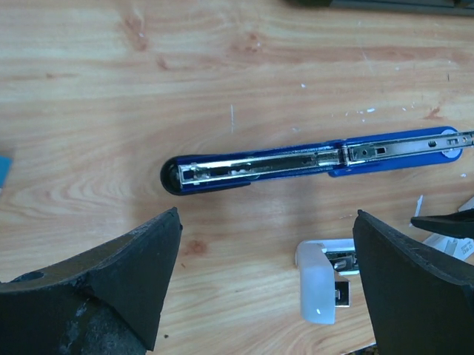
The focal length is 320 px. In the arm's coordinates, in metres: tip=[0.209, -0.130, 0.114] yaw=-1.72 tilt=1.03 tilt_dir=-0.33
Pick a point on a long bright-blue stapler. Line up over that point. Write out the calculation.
Long bright-blue stapler: pixel (320, 157)
Going straight down, the gripper lands at: (227, 216)
Error right in the image ~ 0.068 m
Error up in the image ~ 0.048 m
Image right, in the arm's axes = (cos(yaw), sin(yaw)) = (cos(-1.72), sin(-1.72)) = (-0.149, -0.989)
Image up, in the arm's axes = (-sin(yaw), cos(yaw)) = (0.989, -0.149)
Move = error right * image right + error up * image up = 0.068 * (-0.149, -0.989) + 0.048 * (0.989, -0.149) = (0.037, -0.074) m
Goal = tip + move = (0.209, -0.130) + (0.037, -0.074) = (0.246, -0.204) m
Length of the move = sqrt(0.037**2 + (-0.074)**2) = 0.083 m
Lined up before the move (within 0.02 m)? 0.083 >= 0.02, so no
